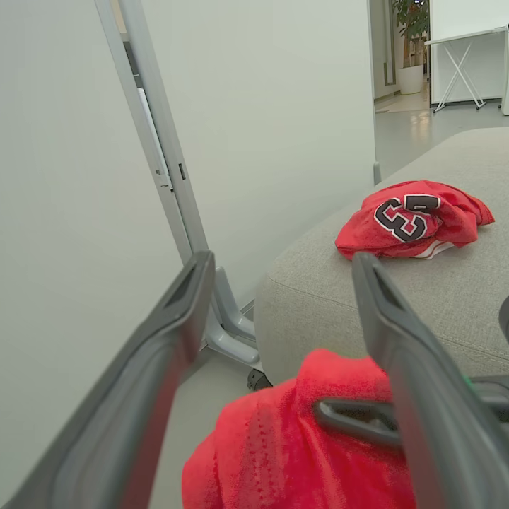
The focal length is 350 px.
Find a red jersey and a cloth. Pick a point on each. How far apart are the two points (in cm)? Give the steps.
Red jersey: pixel (415, 218), depth ≈ 45.7 cm
Cloth: pixel (273, 439), depth ≈ 12.7 cm
Offset across the image ≈ 21.4 cm
Depth offset = 45.7 − 12.7 = 33.0 cm
Distance = √(offset across the image² + depth offset²) = √(21.4² + 33.0²) = 39.3 cm
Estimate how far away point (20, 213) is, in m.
0.529
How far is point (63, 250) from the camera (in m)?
0.585
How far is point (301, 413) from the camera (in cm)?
12.9
